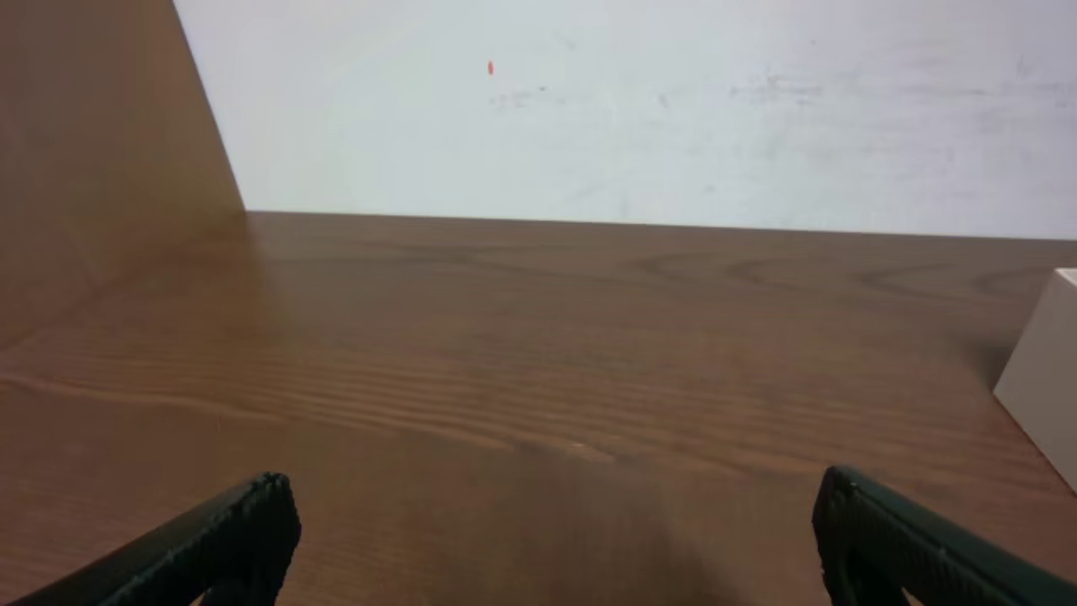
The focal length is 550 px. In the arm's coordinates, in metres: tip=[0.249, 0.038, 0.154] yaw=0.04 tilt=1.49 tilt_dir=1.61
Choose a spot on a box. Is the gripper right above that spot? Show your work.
Box: pixel (1047, 379)
Where the gripper would land: below the picture
Error right in the picture ≈ 0.284 m
Error up in the picture ≈ 0.178 m
Picture right, in the arm's axes = (cos(yaw), sin(yaw)) = (cos(0.04), sin(0.04)) = (0.999, 0.040)
Picture up, in the arm's axes = (-sin(yaw), cos(yaw)) = (-0.040, 0.999)
Move = error right · picture right + error up · picture up = 0.284 · (0.999, 0.040) + 0.178 · (-0.040, 0.999) = (0.277, 0.189) m
Goal = tip + move = (0.249, 0.038) + (0.277, 0.189) = (0.526, 0.227) m
Length of the move = √(0.277² + 0.189²) = 0.335 m
Lined up (within 0.02 m)? 0.335 ≥ 0.02, so no
